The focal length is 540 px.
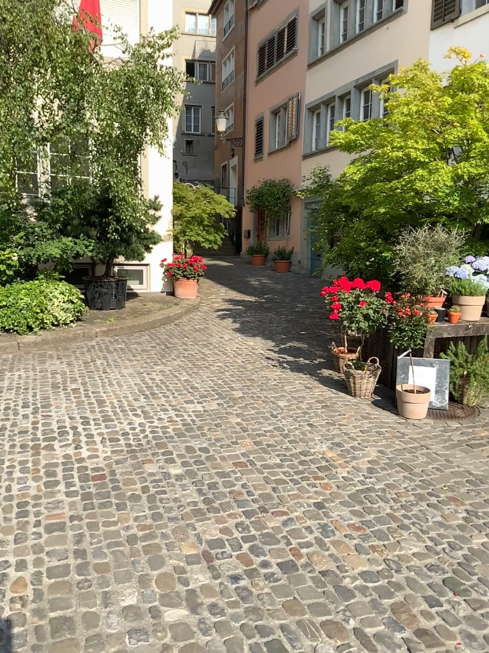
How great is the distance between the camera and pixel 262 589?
91.1 inches

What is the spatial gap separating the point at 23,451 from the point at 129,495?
974 mm

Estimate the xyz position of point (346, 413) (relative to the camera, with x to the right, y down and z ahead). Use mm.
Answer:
(869, 763, 4672)

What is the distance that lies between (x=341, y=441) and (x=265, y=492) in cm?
103

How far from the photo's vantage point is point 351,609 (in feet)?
7.29

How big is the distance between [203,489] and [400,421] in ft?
6.71

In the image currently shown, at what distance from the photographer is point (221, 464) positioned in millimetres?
3518

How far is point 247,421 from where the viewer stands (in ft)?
14.3

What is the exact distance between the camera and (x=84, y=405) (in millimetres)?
4508

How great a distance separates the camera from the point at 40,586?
2.26 m

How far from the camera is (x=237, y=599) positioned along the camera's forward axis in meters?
2.24

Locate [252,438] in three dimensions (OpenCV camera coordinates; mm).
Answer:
(48, 836, 3977)

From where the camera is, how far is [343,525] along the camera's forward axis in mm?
2855

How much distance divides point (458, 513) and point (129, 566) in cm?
183

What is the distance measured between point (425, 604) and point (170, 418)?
2.48 m

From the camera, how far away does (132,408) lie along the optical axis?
450 cm

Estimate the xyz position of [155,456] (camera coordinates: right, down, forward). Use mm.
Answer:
(-595, 870, 3578)

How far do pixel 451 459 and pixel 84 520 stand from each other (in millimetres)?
2461
